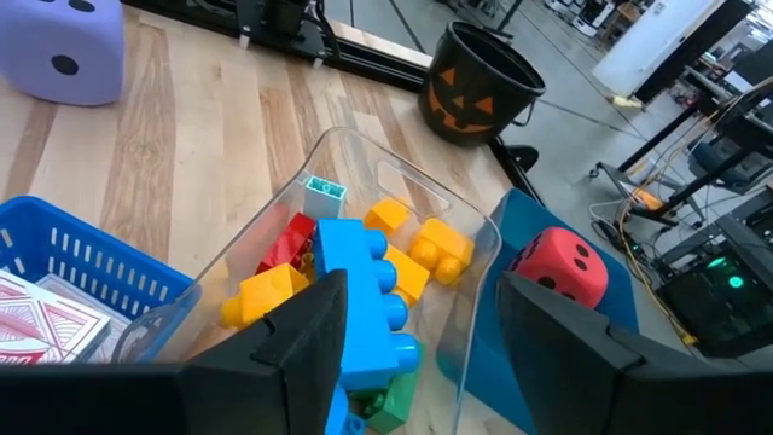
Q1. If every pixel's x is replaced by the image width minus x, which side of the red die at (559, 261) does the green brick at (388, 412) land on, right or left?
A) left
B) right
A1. B

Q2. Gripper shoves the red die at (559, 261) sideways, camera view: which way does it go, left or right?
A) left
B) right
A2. B

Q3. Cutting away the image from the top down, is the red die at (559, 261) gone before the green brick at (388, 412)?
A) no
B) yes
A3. B

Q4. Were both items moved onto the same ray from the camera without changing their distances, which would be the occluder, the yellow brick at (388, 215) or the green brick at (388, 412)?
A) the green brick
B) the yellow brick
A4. A

